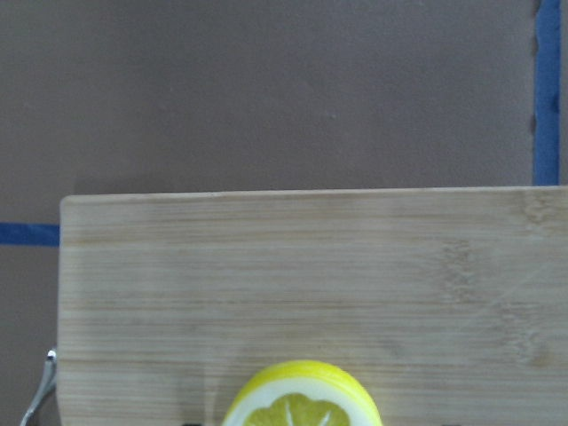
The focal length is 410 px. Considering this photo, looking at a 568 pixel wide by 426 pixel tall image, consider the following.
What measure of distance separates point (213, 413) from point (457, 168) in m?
0.14

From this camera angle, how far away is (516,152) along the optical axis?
171 mm

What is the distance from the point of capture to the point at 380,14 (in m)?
0.18

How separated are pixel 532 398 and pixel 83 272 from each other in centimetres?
17.8

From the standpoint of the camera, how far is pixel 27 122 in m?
0.19

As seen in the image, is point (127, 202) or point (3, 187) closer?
point (127, 202)

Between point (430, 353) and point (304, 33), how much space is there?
0.470 ft

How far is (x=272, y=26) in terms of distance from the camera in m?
0.18

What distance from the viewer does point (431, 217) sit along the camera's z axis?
0.15 meters

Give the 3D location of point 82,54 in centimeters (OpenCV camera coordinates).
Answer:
(-9.5, -7.4, 19.2)

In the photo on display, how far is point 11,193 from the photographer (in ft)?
0.63

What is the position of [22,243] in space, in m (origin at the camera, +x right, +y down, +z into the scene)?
(-0.121, 0.015, 0.189)

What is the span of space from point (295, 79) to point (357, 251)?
8.1 centimetres

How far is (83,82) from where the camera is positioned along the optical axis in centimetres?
19.1

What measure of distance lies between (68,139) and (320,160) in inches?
4.60

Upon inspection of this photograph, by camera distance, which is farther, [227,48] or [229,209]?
[227,48]

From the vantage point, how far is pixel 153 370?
0.16 meters

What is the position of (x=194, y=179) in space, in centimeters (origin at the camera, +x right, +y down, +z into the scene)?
(-4.0, -1.4, 18.4)

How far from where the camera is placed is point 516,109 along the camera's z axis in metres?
0.17

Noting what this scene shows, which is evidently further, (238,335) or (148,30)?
(148,30)

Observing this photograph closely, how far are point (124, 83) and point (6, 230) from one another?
0.287 ft
